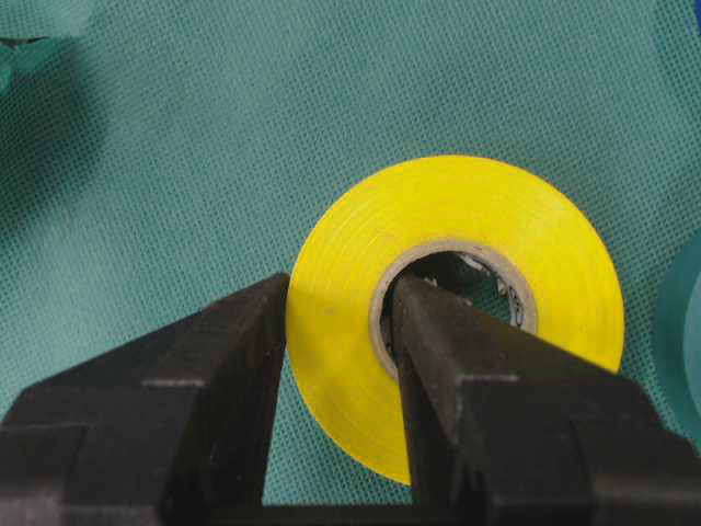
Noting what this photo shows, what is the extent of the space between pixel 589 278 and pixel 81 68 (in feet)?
0.414

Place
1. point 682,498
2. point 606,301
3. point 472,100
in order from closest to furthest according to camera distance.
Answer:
point 682,498 < point 606,301 < point 472,100

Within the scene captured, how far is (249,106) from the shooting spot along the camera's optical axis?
0.169 meters

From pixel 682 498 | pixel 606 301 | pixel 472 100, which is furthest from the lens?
pixel 472 100

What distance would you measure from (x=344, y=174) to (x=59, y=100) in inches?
2.75

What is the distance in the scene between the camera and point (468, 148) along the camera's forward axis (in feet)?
0.548

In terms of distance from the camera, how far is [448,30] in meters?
0.167

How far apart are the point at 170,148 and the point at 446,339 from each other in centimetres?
9.3

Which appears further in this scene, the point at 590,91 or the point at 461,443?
the point at 590,91

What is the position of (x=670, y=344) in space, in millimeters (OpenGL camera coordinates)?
(72, -16, -158)

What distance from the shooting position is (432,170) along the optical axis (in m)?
0.148

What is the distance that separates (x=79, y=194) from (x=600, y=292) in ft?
0.397

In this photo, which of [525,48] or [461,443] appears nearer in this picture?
[461,443]

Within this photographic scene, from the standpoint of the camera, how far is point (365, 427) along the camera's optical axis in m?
0.149

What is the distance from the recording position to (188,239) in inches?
6.67

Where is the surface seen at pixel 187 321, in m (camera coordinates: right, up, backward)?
(-0.027, -0.008, -0.119)

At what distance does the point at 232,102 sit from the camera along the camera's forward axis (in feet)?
0.555

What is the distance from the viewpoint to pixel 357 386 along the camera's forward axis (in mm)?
149

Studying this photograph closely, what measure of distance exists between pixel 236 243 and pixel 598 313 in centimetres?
8.3

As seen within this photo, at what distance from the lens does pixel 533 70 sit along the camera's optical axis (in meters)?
0.166

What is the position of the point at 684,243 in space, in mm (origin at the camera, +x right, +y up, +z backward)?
(78, 7, -164)

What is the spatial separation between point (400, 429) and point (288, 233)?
0.053 metres
